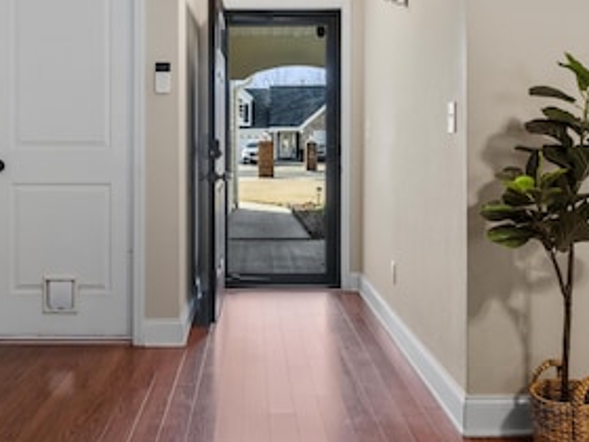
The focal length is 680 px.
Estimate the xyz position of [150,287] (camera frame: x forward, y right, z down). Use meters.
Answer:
(3.56, -0.75, 0.34)

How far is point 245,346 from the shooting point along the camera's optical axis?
364 centimetres

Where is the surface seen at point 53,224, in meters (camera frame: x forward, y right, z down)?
(3.50, -1.26, 0.01)

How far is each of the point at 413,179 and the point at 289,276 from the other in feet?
6.90

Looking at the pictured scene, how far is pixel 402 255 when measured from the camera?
365 centimetres

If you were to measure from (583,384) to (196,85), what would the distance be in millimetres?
2626

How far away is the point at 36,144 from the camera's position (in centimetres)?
344

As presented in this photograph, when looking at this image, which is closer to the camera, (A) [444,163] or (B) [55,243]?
(A) [444,163]

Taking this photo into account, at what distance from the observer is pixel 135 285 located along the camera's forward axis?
3.54 m

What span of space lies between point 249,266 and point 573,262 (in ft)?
11.8

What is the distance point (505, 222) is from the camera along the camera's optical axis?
2.49 meters

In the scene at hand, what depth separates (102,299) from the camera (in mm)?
3576

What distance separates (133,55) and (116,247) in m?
1.00

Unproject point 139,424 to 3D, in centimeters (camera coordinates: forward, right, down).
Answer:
(262, -58, 75)

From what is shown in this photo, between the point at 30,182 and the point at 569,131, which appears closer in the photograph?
the point at 569,131

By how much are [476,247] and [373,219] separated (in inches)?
79.3

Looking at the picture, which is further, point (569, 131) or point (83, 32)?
point (83, 32)

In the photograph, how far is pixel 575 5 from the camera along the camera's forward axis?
2.47 meters

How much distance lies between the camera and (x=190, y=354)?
3.47m

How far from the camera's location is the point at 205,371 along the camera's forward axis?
3236 mm

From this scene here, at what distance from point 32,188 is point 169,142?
75 centimetres
